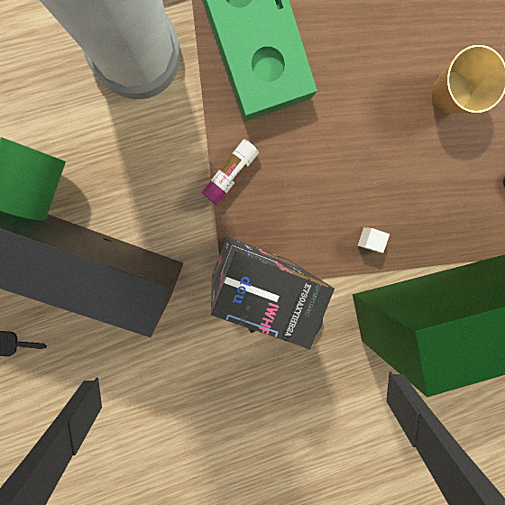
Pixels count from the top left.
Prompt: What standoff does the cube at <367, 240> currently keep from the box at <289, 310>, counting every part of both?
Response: 8 centimeters

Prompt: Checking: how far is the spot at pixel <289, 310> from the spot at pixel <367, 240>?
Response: 18 centimeters

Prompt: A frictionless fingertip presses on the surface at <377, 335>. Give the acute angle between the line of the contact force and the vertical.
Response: 90 degrees

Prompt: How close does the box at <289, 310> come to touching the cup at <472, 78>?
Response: 22 centimeters

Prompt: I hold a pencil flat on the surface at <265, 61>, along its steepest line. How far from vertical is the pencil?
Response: 90 degrees

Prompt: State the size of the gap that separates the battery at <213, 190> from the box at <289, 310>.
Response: 3 centimeters

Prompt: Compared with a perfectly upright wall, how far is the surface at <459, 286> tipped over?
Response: 0 degrees

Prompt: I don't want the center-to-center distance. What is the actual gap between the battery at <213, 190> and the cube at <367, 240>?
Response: 14 centimeters

